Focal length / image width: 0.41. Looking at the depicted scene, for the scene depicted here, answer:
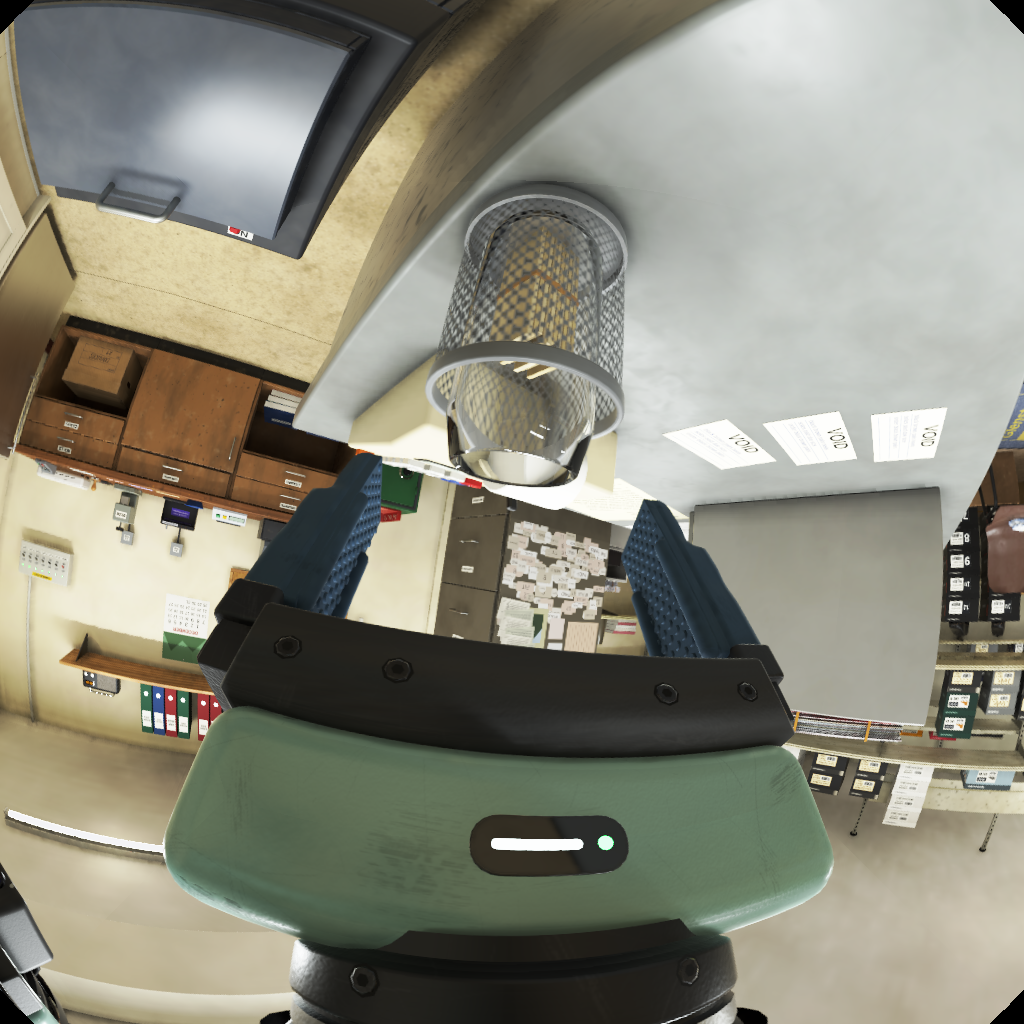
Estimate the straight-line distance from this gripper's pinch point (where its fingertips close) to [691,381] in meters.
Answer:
0.225

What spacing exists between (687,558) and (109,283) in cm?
226.1

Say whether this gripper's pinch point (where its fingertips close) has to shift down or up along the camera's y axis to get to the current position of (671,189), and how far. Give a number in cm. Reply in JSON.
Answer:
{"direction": "up", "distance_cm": 13.8}

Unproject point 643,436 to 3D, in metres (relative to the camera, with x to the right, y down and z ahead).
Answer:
(0.138, -0.079, 0.425)

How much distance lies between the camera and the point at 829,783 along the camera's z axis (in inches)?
64.88

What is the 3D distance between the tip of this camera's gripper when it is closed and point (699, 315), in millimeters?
176

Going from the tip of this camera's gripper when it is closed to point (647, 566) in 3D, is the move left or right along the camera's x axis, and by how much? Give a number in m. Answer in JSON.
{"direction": "right", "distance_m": 0.047}

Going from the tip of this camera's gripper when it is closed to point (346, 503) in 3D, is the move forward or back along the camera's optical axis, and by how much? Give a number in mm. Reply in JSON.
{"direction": "back", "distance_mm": 42}

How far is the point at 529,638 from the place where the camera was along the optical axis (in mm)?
1694

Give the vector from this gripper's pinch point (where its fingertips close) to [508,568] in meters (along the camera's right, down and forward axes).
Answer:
(-0.013, 0.224, 1.505)

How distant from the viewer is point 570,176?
0.462 feet

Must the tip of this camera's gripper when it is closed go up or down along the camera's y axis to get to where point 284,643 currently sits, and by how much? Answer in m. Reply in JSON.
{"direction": "down", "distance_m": 0.021}

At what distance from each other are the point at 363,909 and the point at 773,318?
0.290 meters

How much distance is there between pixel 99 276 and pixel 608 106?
7.130 feet

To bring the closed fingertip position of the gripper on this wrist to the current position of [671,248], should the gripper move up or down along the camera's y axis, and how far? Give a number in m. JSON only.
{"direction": "up", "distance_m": 0.131}

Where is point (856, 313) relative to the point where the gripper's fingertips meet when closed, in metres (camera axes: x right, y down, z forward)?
(0.201, -0.115, 0.015)

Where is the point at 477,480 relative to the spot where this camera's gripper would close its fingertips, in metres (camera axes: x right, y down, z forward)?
(-0.040, -0.037, 0.347)

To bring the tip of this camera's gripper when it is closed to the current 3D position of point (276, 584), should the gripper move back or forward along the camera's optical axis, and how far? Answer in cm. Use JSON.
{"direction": "back", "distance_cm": 7.5}

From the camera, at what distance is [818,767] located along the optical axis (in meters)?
1.742

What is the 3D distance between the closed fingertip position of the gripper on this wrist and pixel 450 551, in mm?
1851
